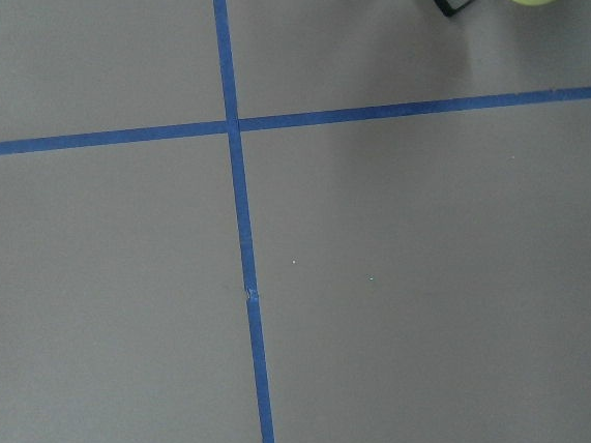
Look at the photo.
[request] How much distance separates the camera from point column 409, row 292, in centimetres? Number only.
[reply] 40.4
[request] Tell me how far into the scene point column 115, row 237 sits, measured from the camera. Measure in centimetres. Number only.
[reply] 38.6
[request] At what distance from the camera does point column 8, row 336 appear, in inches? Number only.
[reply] 15.1
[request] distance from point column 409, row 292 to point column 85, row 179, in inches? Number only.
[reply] 11.0
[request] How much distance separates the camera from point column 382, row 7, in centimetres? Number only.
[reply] 39.4
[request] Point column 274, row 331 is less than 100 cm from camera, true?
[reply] Yes.
